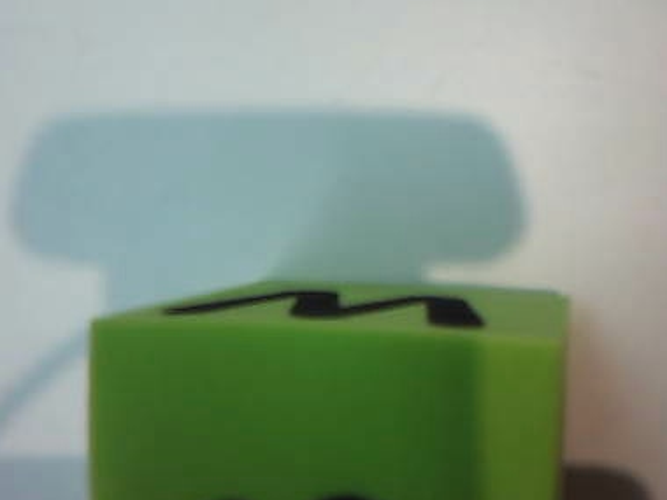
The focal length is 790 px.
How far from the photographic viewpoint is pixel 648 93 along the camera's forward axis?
121 mm

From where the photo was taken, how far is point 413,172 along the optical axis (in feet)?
0.42

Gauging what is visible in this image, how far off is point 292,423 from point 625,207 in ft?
0.23

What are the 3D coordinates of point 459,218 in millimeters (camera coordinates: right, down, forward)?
(20, -5, 128)

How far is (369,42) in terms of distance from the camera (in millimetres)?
127

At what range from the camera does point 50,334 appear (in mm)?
141

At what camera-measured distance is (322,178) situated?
0.429 ft

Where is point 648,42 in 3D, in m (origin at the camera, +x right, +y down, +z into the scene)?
(0.049, -0.033, 0.120)

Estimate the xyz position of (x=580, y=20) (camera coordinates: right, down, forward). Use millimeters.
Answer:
(39, -36, 122)

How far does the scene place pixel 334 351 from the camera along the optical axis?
80 millimetres

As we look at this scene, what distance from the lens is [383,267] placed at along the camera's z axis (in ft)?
0.43

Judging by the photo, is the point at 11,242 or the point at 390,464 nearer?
the point at 390,464

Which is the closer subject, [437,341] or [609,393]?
[437,341]

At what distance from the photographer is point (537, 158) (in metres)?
0.12

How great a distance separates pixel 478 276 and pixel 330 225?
2.6 centimetres

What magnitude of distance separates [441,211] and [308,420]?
0.185 feet

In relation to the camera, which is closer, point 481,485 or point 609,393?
point 481,485

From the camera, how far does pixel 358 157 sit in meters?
0.13

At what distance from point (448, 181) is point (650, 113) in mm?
34

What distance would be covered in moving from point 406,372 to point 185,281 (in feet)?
0.22

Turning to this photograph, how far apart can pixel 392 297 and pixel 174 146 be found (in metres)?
0.04
